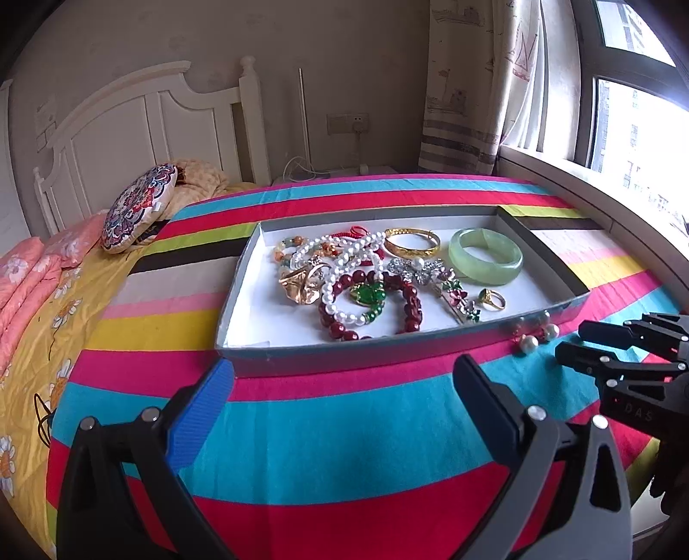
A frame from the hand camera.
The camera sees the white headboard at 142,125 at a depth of 0.735 meters.
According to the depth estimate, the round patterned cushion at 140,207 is 0.591 meters from the camera.
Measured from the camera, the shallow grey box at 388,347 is 0.144 meters away.
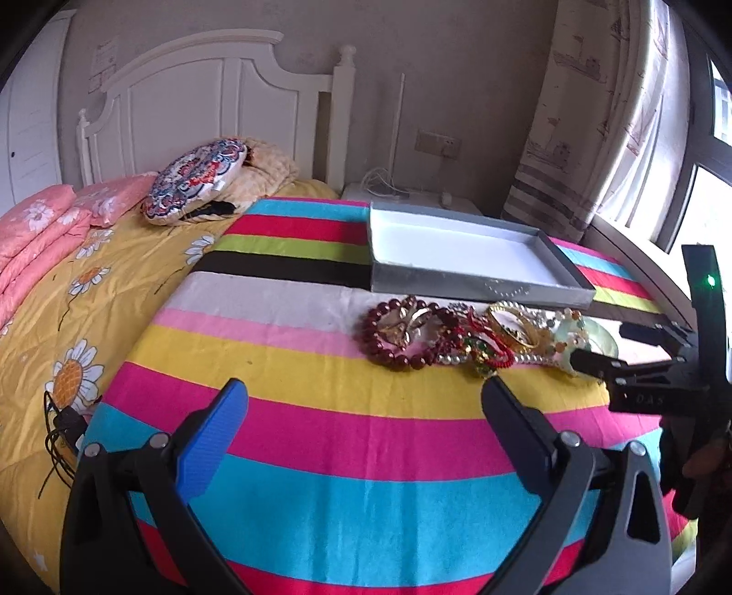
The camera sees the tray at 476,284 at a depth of 0.269 meters.
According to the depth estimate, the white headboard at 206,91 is 0.736 meters from the camera.
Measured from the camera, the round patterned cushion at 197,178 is 0.605 meters away.
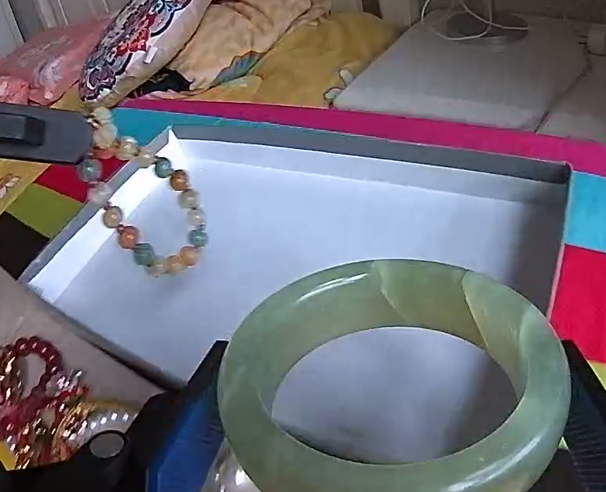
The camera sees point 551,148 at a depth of 0.276 meters.
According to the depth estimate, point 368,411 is 0.190 meters from the camera.
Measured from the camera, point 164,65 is 0.800 meters away.
